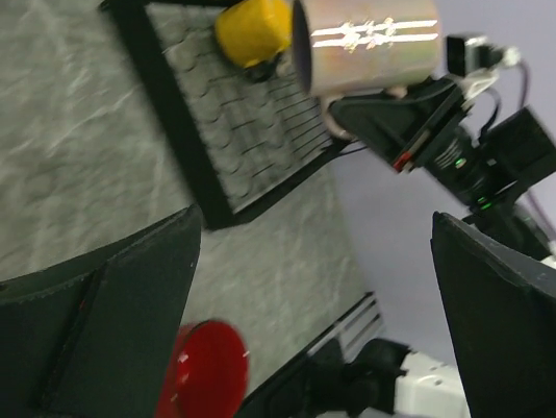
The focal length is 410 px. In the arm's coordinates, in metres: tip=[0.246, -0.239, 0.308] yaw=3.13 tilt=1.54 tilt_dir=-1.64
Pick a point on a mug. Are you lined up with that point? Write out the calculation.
Mug: at (367, 40)
Going straight down, the gripper lands: left of the image
Error right in the image ≈ 0.079 m
Error up in the image ≈ 0.206 m
Image right, in the arm's axes = (cos(yaw), sin(yaw)) = (cos(3.13), sin(3.13)) = (-1.000, 0.012)
Image up, in the arm's axes = (-sin(yaw), cos(yaw)) = (-0.012, -1.000)
Move = error right · image right + error up · image up = 0.079 · (-1.000, 0.012) + 0.206 · (-0.012, -1.000) = (-0.081, -0.205) m
Target = tip + move = (0.246, -0.239) + (-0.081, -0.205) = (0.165, -0.444) m
Length of the move = √((-0.081)² + (-0.205)²) = 0.220 m
Lined up (within 0.02 m)? 0.220 ≥ 0.02, so no
